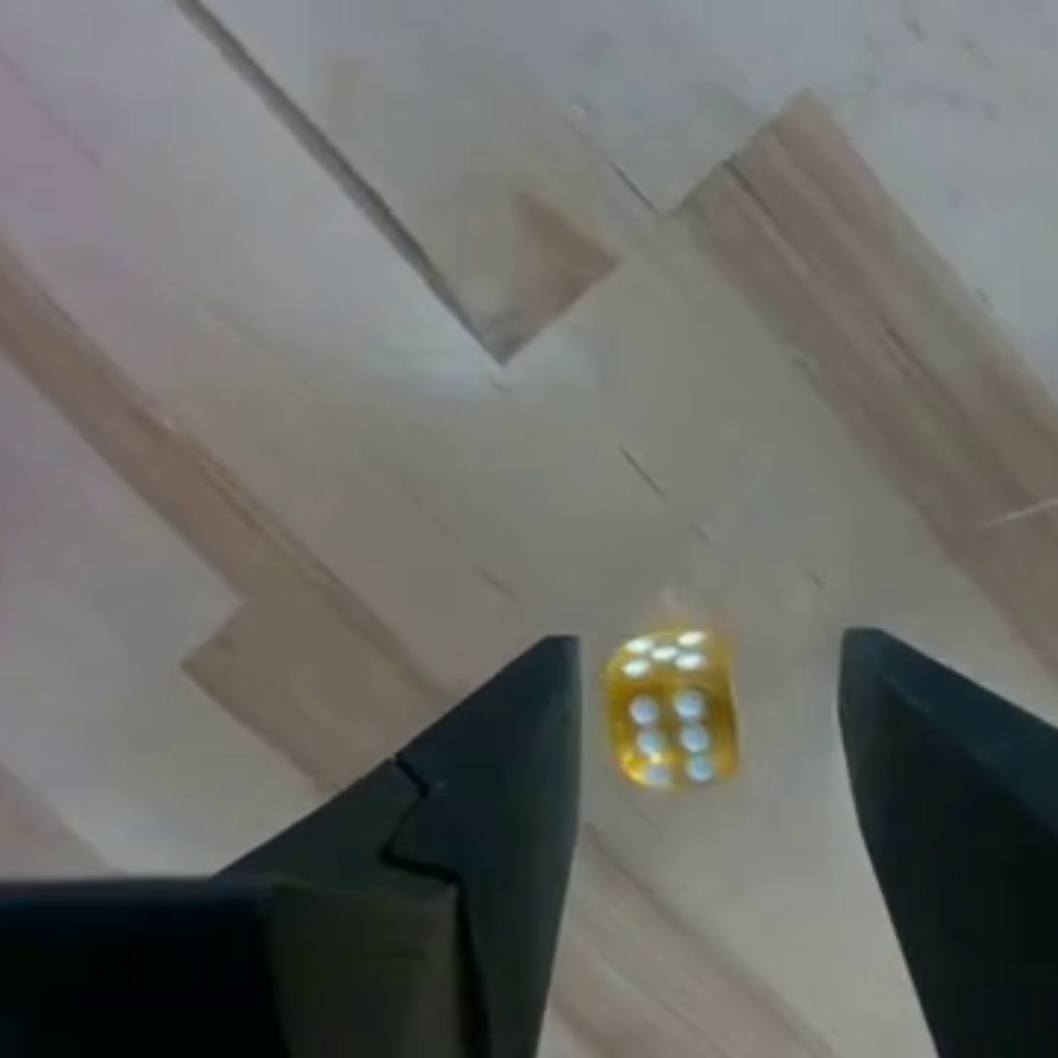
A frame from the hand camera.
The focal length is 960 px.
**Question:** Need depth of the small yellow die from the camera.
Options: 3 cm | 11 cm | 7 cm | 5 cm
**Answer:** 11 cm

